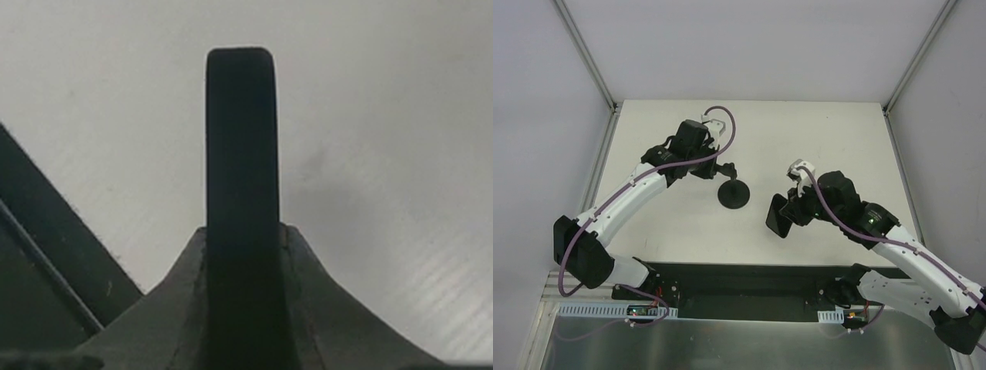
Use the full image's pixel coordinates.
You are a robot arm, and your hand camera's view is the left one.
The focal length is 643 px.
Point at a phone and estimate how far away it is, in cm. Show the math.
Location: (240, 140)
Endpoints: (205, 262), (280, 263)
Span in pixels = √((280 − 205)² + (263 − 262)²) = 75 px
True span ≈ 1.3 cm
Depth = focal length × true span ÷ span in pixels = 643 × 1.3 ÷ 75 = 11.1 cm
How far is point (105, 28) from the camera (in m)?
0.372
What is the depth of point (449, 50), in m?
0.334
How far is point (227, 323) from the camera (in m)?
0.105
